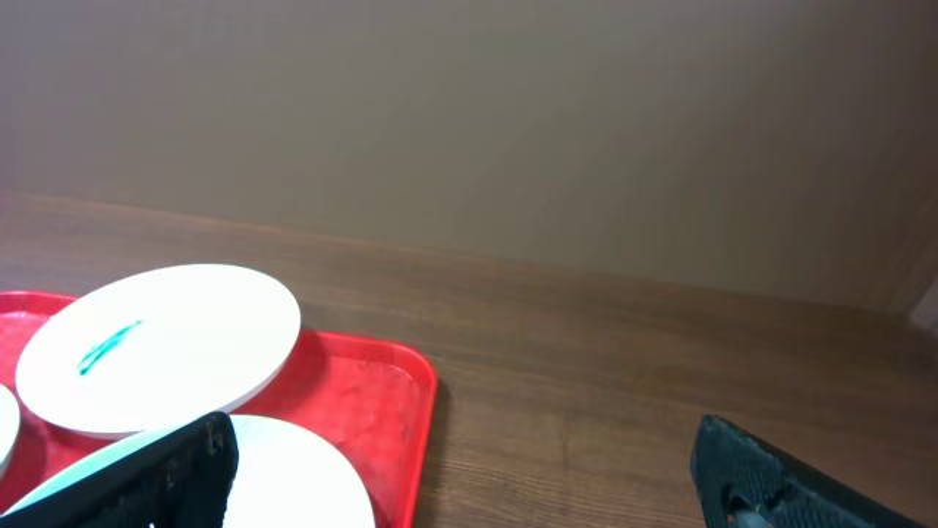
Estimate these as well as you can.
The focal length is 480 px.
**Would the white plate located at column 207, row 316 remain out ahead of the end effector after it moves 10 centimeters forward? Reply YES or NO.**
YES

**Based on this wrist cam shot, is the white plate located at column 207, row 316 left of where the TCP is now? Reply YES or NO.**
YES

